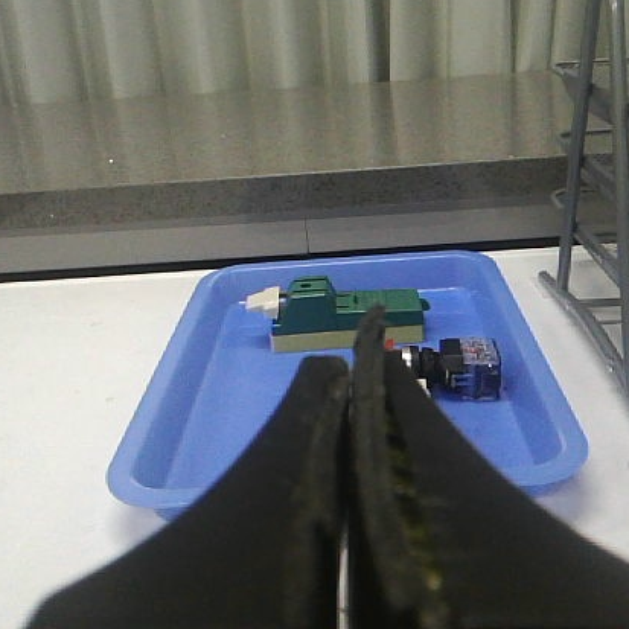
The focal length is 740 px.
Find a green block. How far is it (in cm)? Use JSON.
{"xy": [348, 317], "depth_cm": 57.1}
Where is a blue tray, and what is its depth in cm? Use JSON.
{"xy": [213, 401], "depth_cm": 52.0}
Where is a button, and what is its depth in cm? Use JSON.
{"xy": [454, 363], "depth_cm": 49.5}
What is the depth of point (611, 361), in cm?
50.8
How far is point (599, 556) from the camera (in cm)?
6.5
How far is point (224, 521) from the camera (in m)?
0.072
